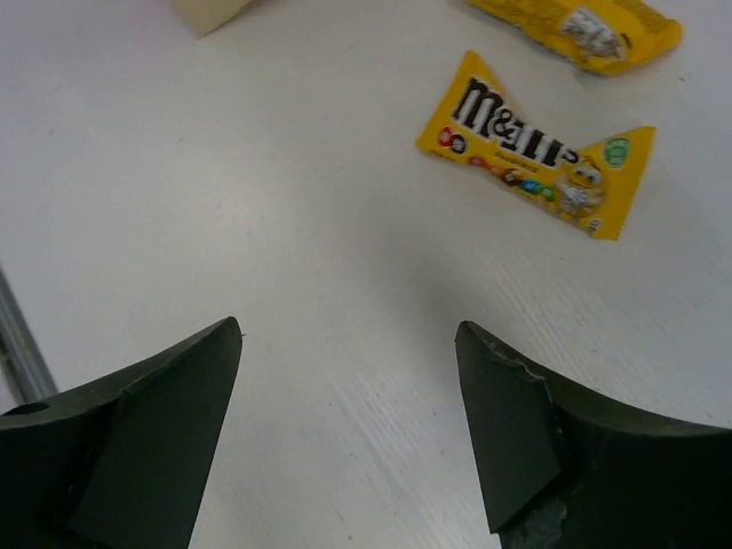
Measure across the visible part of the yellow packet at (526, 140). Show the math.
Actual span ≈ 12.4 cm
Endpoints: (439, 104), (636, 187)
Span in the image = √((636 − 439)² + (187 − 104)²) = 214 px
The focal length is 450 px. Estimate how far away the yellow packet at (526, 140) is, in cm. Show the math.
Distance = focal length × actual span / span in the image = 450 × 12.4 / 214 = 26.1 cm
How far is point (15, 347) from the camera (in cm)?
38.1
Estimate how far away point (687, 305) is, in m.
0.249
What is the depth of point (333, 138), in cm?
31.6
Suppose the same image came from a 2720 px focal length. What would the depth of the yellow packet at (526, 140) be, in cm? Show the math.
Distance = focal length × actual span / span in the image = 2720 × 12.4 / 214 = 157.6 cm
